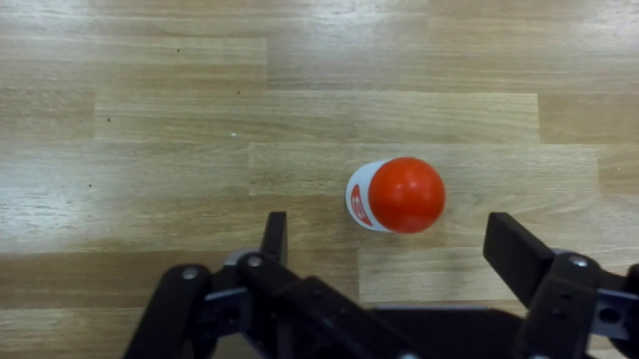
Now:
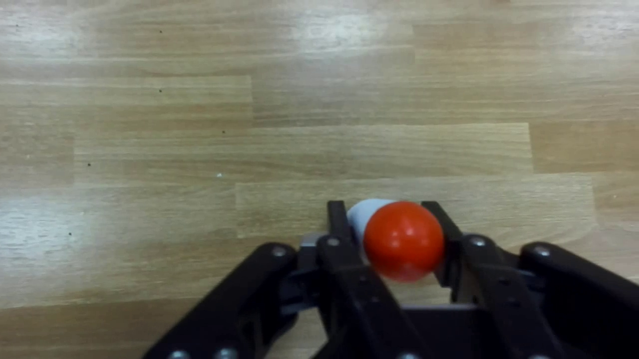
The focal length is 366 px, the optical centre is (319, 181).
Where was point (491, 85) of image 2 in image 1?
[502, 55]
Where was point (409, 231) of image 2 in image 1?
[412, 184]
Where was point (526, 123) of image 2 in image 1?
[535, 94]
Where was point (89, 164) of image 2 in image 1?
[108, 120]
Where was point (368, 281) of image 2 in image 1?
on the gripper
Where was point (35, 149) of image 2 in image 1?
[57, 103]
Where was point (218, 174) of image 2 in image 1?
[233, 134]
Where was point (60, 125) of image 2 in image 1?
[82, 81]
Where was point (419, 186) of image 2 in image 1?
[427, 152]
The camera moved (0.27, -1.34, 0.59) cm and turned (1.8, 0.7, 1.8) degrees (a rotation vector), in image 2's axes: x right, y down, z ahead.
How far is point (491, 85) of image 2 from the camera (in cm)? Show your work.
Same point in image 1: (502, 55)
Lens distortion: small
Corrected for the turn = (502, 55) rotated by (-1.8, -0.7, -1.8) degrees = (491, 63)
Disparity in y = 63 − 85 = -22 px
Pixels from centre = 63 − 181 = -118 px
Depth = (focal length × move down − pixels from centre × move ahead) / disparity = (366 × (-1.34) − (-118) × 0.59) / (-22) = (-490.44 − (-69.62)) / (-22) = -420.82 / (-22) = 19.1 cm
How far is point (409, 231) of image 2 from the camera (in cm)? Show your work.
Same point in image 1: (412, 184)
Lens distortion: small
Corrected for the turn = (412, 184) rotated by (-1.8, -0.7, -1.8) degrees = (408, 193)
Disparity in y = 193 − 231 = -38 px
Pixels from centre = 193 − 181 = 12 px
Depth = (focal length × move down − pixels from centre × move ahead) / disparity = (366 × (-1.34) − 12 × 0.59) / (-38) = (-490.44 − 7.08) / (-38) = -497.52 / (-38) = 13.1 cm
